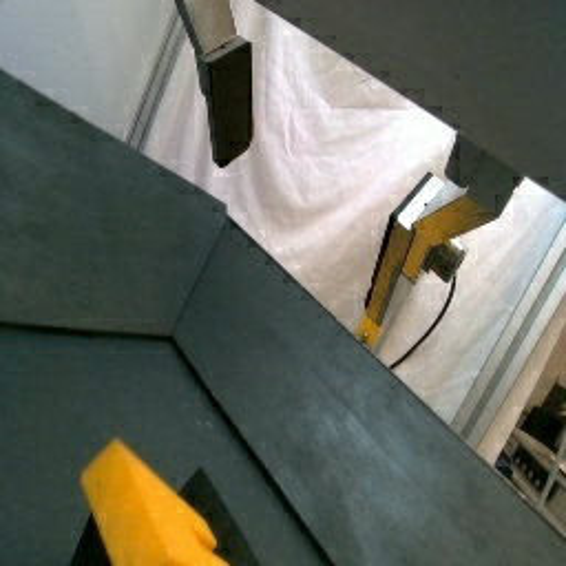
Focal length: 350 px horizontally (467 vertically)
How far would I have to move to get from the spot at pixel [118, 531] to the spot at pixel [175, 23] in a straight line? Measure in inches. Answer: 41.5 inches
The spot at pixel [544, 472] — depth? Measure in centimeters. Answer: 126.1 centimeters
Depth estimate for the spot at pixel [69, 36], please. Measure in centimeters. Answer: 81.2 centimeters
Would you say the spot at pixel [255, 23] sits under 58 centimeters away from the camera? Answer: no
